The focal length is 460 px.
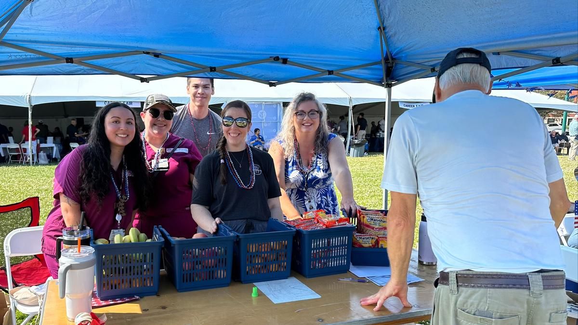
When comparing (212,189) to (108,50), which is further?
(108,50)

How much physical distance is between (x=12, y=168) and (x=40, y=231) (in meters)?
11.5

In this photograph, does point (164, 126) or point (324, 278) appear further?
point (164, 126)

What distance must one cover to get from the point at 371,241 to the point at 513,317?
97 centimetres

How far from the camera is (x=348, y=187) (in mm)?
3109

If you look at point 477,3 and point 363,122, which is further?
point 363,122

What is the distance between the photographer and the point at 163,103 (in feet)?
10.0

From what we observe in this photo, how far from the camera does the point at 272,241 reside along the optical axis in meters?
2.13

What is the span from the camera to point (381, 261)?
236 centimetres

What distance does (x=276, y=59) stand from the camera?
351 cm

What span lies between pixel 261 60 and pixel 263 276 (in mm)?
1909

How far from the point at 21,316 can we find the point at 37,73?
1.97m

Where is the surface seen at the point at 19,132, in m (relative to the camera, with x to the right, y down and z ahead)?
(-11.40, -1.26, 19.30)

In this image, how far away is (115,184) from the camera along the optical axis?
254 cm

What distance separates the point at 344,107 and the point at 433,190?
76.7 feet

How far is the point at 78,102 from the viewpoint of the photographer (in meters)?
20.4

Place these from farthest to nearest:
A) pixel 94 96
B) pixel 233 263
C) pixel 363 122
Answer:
pixel 363 122, pixel 94 96, pixel 233 263

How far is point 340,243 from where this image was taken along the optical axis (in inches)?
88.7

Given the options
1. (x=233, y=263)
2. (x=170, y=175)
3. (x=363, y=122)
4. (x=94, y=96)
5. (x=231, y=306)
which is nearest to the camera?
(x=231, y=306)

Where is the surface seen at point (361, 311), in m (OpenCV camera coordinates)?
(0.29, 0.59, 1.82)

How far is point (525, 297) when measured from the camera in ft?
4.76

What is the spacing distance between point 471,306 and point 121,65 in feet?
10.2

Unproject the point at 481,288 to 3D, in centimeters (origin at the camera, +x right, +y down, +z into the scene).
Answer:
(62, 40, 146)
